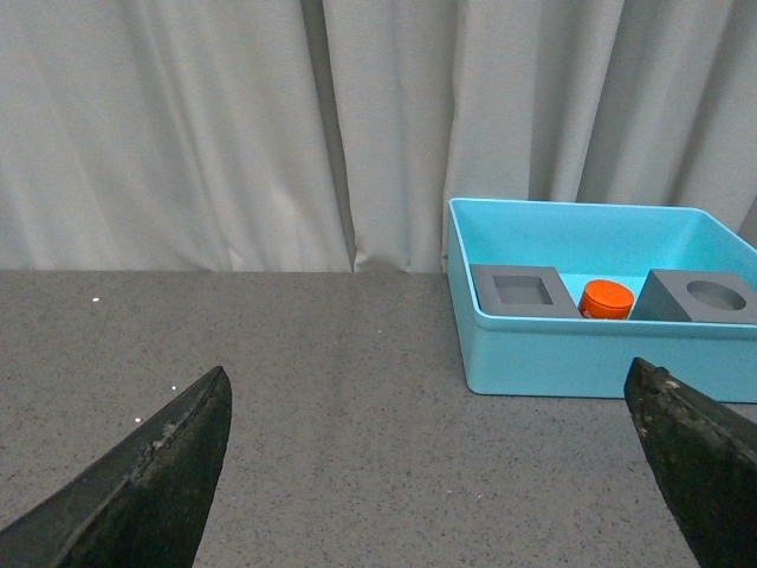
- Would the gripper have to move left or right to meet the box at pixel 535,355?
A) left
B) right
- B) right
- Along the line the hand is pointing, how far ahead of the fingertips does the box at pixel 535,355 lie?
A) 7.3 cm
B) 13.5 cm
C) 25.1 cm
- C) 25.1 cm
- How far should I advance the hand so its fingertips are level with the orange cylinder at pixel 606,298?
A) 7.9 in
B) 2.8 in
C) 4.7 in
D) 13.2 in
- D) 13.2 in
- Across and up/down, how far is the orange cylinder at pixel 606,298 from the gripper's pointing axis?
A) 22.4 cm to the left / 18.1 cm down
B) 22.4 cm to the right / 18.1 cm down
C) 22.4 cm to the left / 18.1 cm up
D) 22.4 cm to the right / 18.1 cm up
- B) 22.4 cm to the right / 18.1 cm down
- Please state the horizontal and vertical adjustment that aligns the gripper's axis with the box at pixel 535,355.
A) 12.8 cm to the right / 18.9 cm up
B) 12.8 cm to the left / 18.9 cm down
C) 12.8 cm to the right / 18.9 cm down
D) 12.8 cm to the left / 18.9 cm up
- C) 12.8 cm to the right / 18.9 cm down
